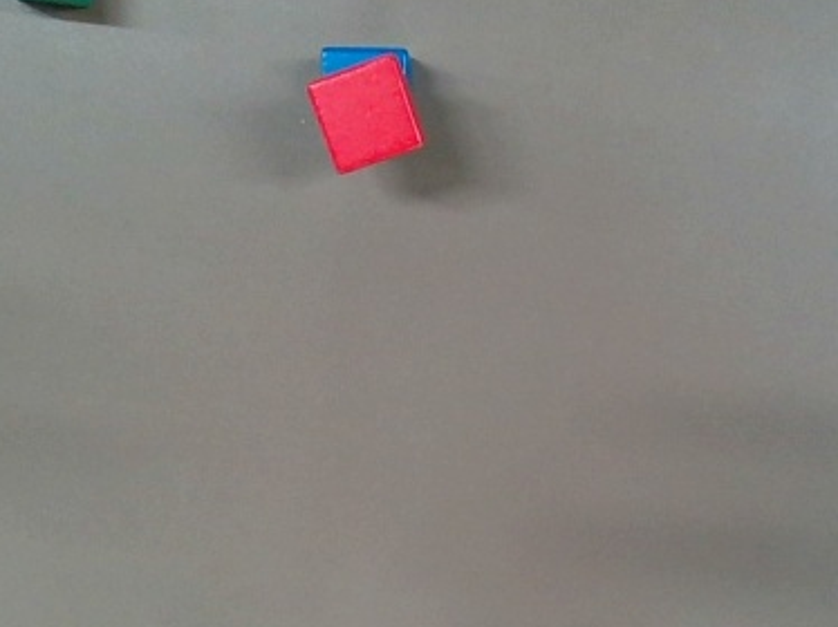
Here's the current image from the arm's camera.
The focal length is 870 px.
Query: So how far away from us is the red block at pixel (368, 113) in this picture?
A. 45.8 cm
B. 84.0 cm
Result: A
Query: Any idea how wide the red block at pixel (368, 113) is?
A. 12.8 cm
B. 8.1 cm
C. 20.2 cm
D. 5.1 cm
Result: D
